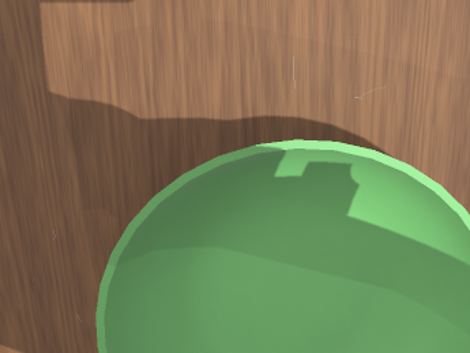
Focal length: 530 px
Input: What is the separation between the fingertips and the bowl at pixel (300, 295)?
Output: 13.3 centimetres in a straight line.
Input: if the hand moves 20 centimetres straight ahead, does it still fall short of the spot at pixel (333, 277)
(yes/no)
Output: No.
